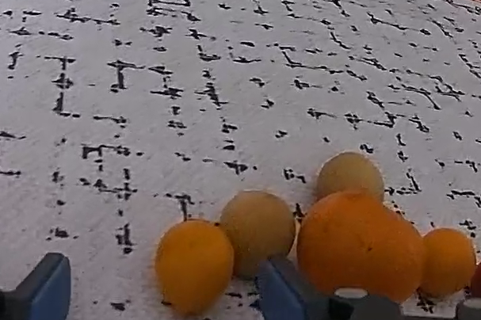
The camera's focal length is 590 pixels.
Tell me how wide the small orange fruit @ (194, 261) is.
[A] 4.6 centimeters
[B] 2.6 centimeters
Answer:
B
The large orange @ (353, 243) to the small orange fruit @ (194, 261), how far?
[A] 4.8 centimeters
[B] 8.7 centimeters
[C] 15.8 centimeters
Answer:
A
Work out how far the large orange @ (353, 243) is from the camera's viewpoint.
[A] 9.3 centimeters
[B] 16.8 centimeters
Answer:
B
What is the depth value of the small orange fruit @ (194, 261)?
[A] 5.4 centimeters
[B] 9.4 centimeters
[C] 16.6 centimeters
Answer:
C
